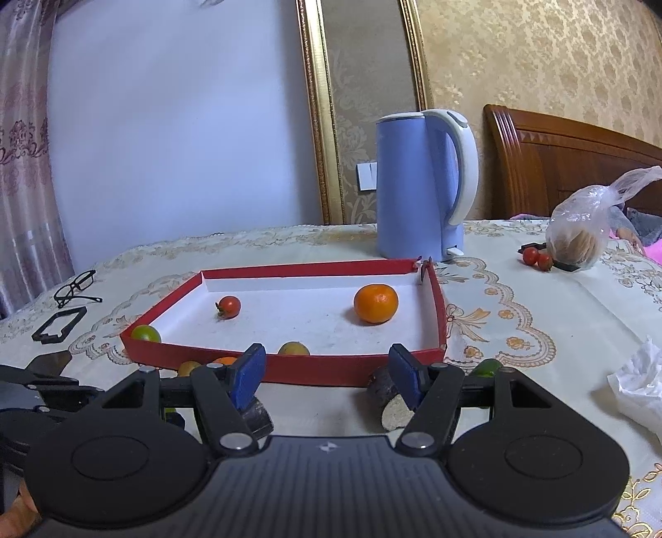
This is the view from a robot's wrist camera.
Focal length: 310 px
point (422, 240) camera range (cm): 45
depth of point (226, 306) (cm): 35
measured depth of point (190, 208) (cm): 107
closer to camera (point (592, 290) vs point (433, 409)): point (433, 409)
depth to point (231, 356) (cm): 23
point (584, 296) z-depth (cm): 28
